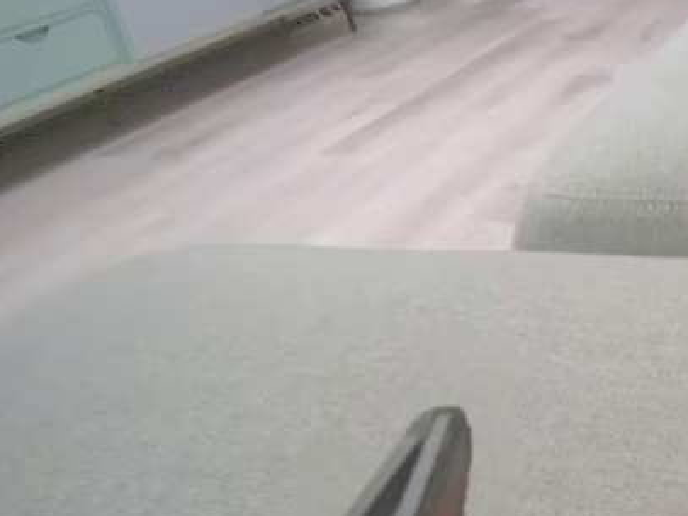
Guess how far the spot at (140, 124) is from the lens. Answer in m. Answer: It's about 2.751 m away.
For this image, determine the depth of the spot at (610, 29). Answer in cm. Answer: It's roughly 253.3 cm from the lens.
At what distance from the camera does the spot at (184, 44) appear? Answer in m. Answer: 2.784 m from the camera.
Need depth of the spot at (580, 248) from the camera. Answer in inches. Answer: 23.8 in, roughly.
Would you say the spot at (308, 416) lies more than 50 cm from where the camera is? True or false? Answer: false
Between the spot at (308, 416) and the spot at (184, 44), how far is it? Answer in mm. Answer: Just about 2555 mm.
